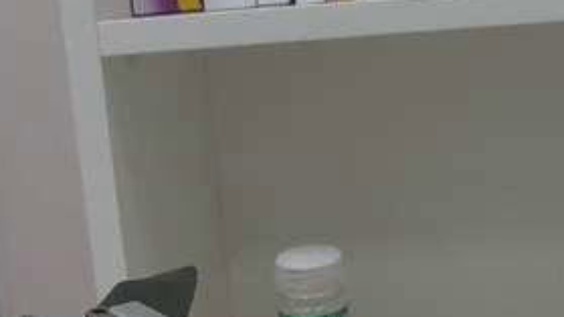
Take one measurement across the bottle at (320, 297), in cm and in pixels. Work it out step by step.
Physical size: about 3.9 cm
Edges: (278, 301), (347, 296)
Apparent size = sqrt((347 - 278)^2 + (301 - 296)^2) = 69 px
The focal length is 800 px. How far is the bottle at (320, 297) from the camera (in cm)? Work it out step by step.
Distance = focal length * physical size / apparent size = 800 * 3.9 / 69 = 45.2 cm
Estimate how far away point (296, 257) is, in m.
0.454
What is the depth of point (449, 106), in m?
0.648
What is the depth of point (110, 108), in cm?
42.0
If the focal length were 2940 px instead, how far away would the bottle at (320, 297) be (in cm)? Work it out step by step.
Distance = focal length * physical size / apparent size = 2940 * 3.9 / 69 = 166.2 cm
